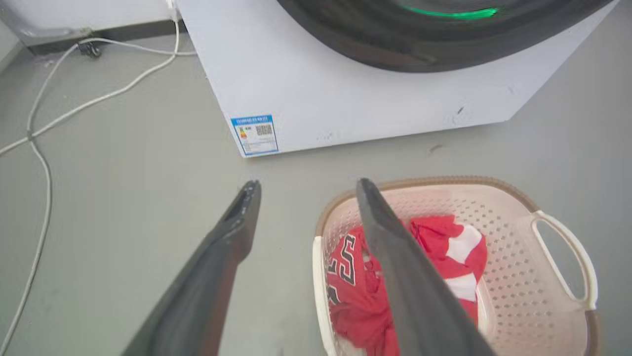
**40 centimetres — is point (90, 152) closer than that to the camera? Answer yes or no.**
No.

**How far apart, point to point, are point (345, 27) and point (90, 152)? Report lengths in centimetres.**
67.9

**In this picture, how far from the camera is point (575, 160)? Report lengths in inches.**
21.4

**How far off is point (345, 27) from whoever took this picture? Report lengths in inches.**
10.6

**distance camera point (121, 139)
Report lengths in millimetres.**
601

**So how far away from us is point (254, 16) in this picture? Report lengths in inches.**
10.9

